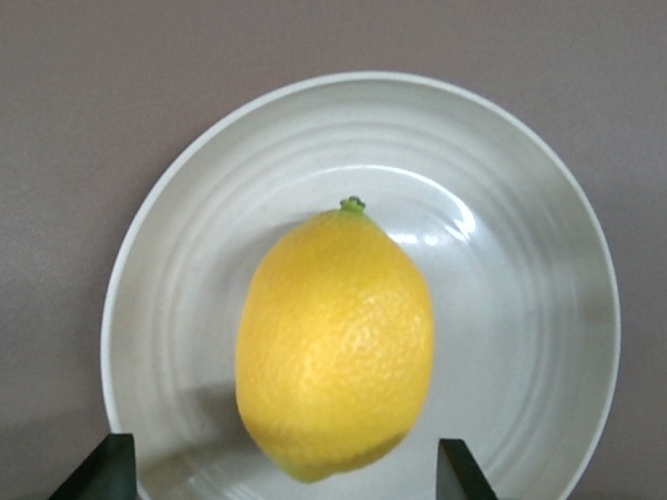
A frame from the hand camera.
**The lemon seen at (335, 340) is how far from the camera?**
14.0 cm

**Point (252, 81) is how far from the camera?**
20.0 cm

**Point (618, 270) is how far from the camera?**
24.0 cm

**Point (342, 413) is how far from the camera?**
14.1 cm

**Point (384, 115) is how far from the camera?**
19.1 cm

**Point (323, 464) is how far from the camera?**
14.8 cm

